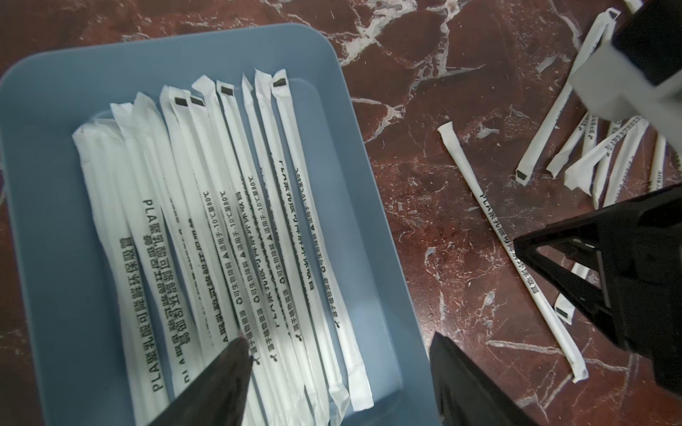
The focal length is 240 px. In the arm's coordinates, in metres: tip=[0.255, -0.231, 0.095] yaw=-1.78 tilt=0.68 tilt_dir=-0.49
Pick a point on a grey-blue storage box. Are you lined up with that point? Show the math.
Grey-blue storage box: pixel (60, 86)
Where the gripper would land if lowered straight down: (317, 308)
Error right in the picture ≈ -0.152 m
Error up in the picture ≈ 0.124 m
Picture right, in the arm's axes = (cos(yaw), sin(yaw)) = (cos(-1.78), sin(-1.78)) = (-0.208, -0.978)
Picture up, in the arm's axes = (-sin(yaw), cos(yaw)) = (0.978, -0.208)
Move = error right × picture right + error up × picture up = -0.152 × (-0.208, -0.978) + 0.124 × (0.978, -0.208) = (0.153, 0.123) m
Goal = tip + move = (0.255, -0.231) + (0.153, 0.123) = (0.408, -0.108) m
Length of the move = √(0.153² + 0.123²) = 0.196 m
Lined up (within 0.02 m)? 0.196 ≥ 0.02, so no
